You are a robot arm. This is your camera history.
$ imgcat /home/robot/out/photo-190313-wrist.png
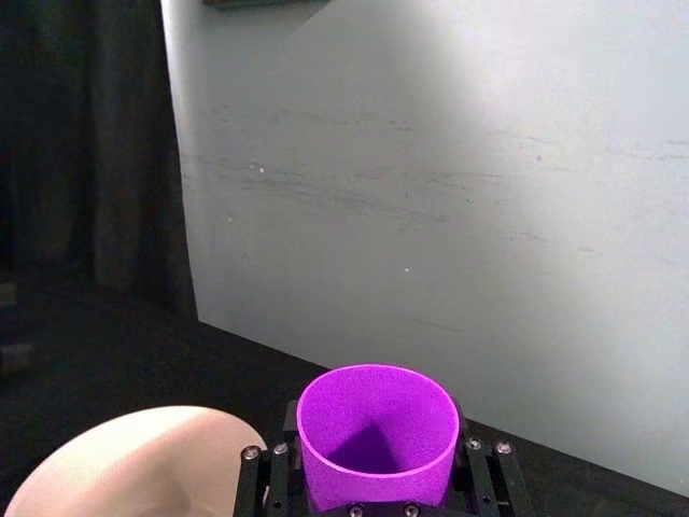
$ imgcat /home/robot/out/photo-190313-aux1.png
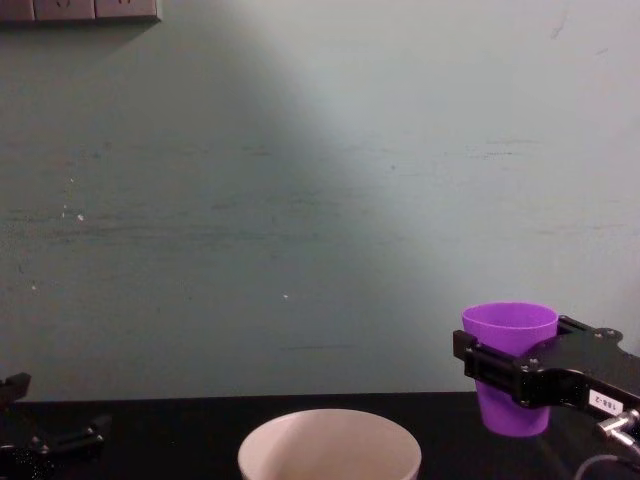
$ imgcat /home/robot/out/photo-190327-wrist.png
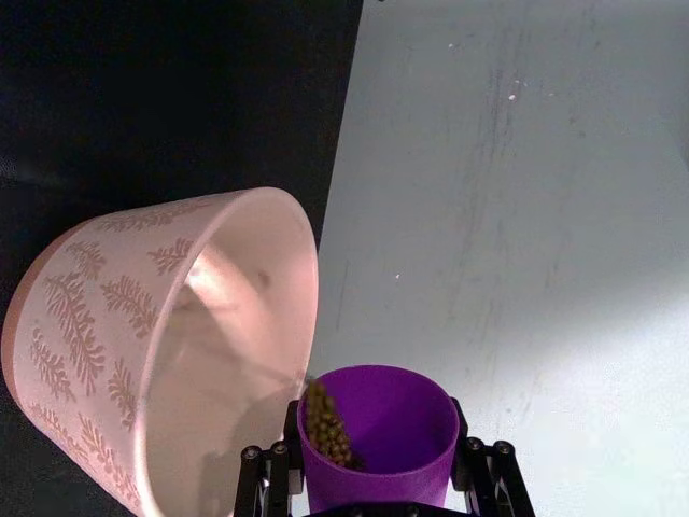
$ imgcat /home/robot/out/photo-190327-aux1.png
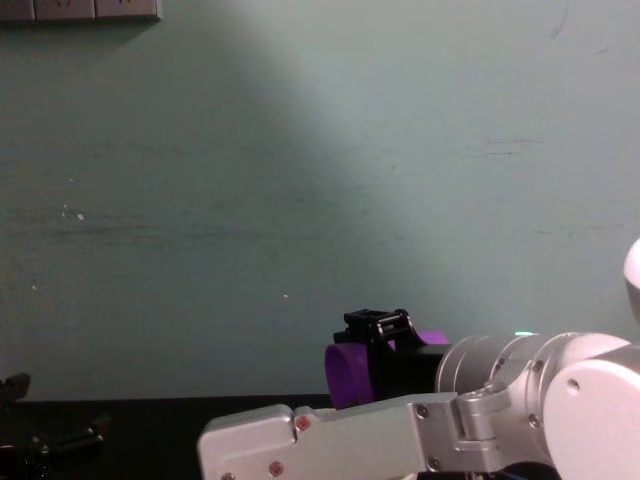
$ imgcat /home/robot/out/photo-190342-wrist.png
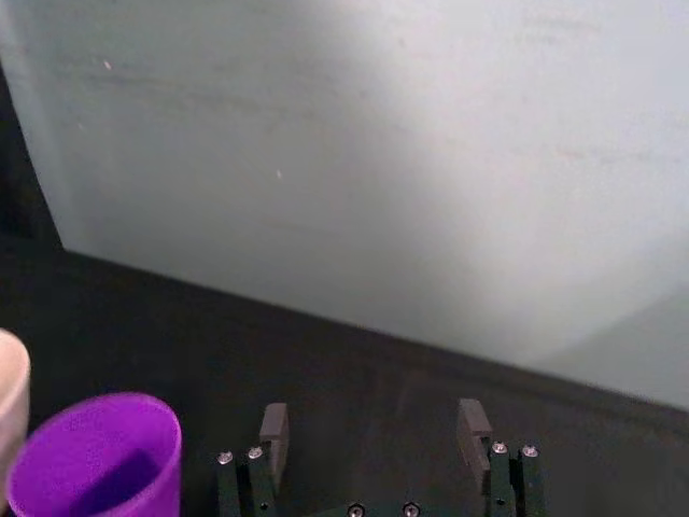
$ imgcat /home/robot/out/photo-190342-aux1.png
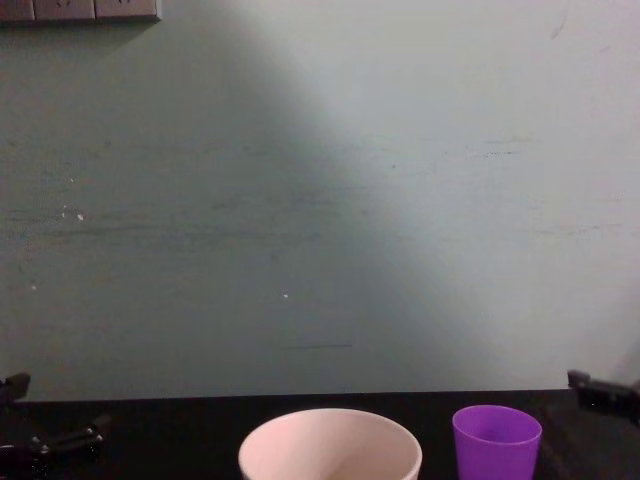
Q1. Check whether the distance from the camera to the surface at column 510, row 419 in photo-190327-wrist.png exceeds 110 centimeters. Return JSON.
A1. {"result": false}

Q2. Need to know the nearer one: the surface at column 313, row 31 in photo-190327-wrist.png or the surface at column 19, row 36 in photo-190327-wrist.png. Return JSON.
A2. {"result": "surface at column 19, row 36 in photo-190327-wrist.png"}

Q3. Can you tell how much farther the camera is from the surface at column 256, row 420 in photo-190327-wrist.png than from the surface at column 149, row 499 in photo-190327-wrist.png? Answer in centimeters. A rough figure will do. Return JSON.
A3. {"result_cm": 9}

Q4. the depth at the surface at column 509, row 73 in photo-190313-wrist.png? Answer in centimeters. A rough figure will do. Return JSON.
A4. {"result_cm": 61}

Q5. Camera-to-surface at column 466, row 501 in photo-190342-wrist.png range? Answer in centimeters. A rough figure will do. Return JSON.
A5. {"result_cm": 27}

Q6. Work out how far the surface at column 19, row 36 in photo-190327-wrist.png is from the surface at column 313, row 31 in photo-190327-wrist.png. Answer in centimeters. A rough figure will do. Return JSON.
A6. {"result_cm": 26}

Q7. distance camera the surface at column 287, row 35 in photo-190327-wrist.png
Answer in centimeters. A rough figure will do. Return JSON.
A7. {"result_cm": 32}

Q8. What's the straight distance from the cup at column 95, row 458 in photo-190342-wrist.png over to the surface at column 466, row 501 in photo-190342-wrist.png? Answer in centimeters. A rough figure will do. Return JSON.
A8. {"result_cm": 22}

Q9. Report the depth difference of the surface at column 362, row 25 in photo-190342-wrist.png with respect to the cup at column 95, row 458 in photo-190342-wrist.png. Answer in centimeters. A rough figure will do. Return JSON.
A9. {"result_cm": 37}

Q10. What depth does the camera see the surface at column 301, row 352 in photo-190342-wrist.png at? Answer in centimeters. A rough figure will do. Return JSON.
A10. {"result_cm": 37}

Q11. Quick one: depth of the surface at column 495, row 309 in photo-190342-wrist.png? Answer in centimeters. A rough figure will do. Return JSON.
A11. {"result_cm": 70}

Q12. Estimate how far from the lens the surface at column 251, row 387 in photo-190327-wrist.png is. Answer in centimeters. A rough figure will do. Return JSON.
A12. {"result_cm": 22}

